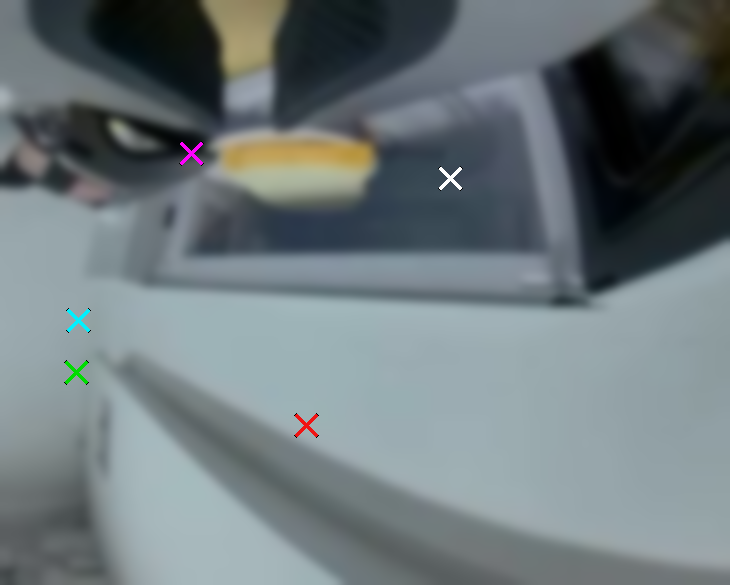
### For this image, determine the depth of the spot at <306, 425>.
Looks like 86.9 centimeters.

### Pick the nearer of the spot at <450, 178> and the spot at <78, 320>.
Looks like the spot at <450, 178>.

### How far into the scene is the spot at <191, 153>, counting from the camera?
About 18.9 centimeters from the camera.

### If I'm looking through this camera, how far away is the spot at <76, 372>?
191.7 centimeters.

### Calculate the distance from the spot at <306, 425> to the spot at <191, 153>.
Roughly 83.7 centimeters.

